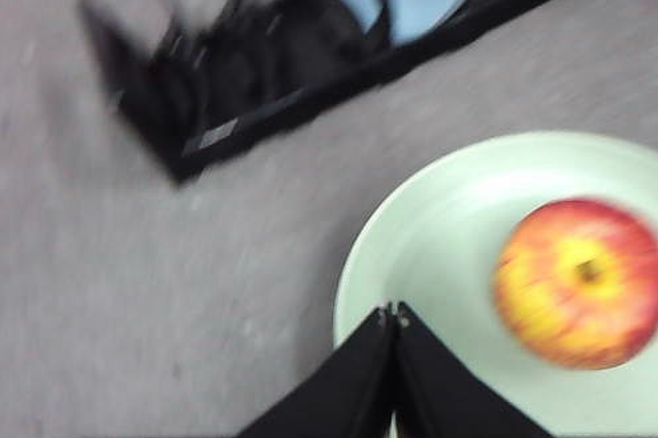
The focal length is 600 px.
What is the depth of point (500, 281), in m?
0.255
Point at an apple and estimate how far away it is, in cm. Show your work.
Position in the image: (582, 273)
Opposite edges: (545, 358), (620, 210)
Span in pixels = √((620 - 545)² + (358 - 210)²) = 166 px
Actual span ≈ 6.7 cm
Distance from the camera = focal length × actual span / span in pixels = 600 × 6.7 / 166 = 24.2 cm
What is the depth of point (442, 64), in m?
0.412
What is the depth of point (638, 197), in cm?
31.4
